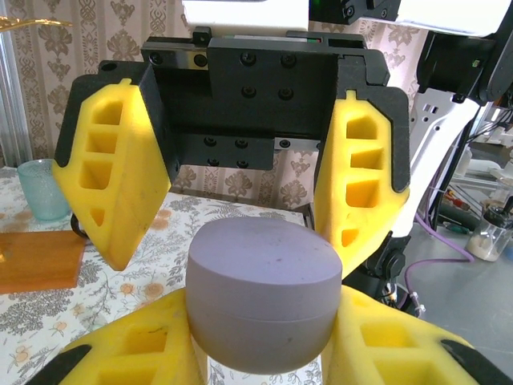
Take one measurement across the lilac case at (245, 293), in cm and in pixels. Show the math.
Actual size ≈ 3.5 cm
Opposite edges: (186, 289), (339, 301)
Size in pixels = √((339 − 186)² + (301 − 289)²) = 153 px
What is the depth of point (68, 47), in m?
0.66
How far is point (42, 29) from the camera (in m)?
0.64
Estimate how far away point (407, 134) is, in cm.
10.4
